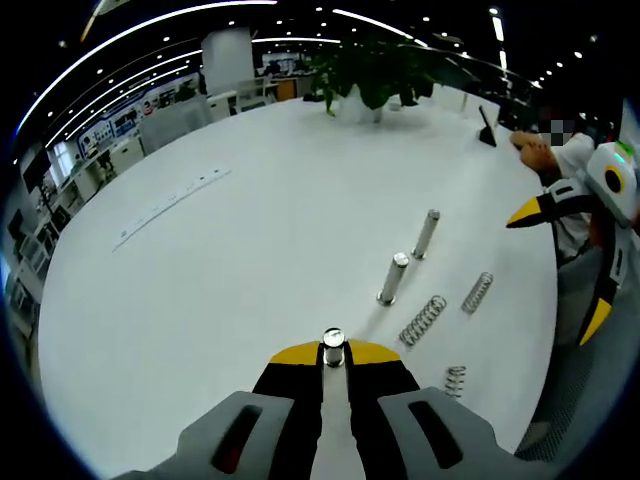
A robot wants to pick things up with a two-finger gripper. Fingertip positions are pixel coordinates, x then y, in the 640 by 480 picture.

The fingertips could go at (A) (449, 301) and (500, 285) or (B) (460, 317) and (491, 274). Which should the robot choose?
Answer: B

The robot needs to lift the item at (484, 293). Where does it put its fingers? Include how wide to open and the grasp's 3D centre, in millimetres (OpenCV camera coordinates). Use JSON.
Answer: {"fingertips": [[459, 317], [489, 271]], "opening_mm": 82, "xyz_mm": [154, 52, 180]}

